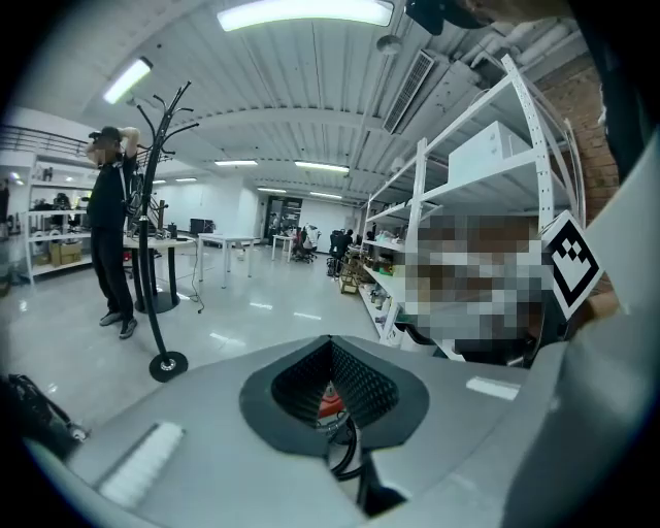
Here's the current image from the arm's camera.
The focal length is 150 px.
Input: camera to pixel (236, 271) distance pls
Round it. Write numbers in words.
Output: two hundred ninety centimetres
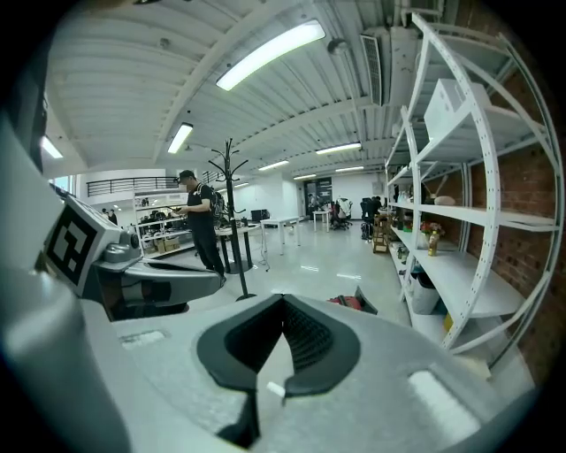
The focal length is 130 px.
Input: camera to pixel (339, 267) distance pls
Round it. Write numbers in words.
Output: two hundred six centimetres
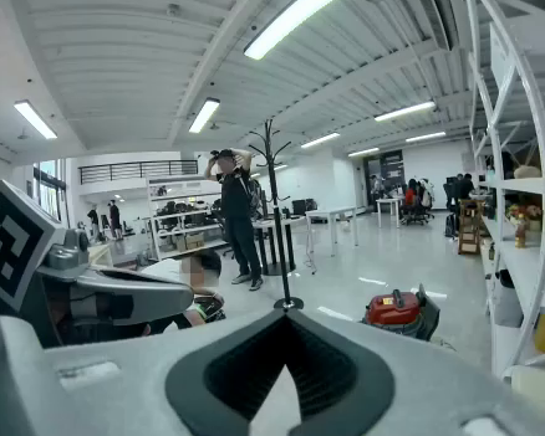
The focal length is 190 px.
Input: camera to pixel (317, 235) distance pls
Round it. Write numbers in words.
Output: four hundred sixty centimetres
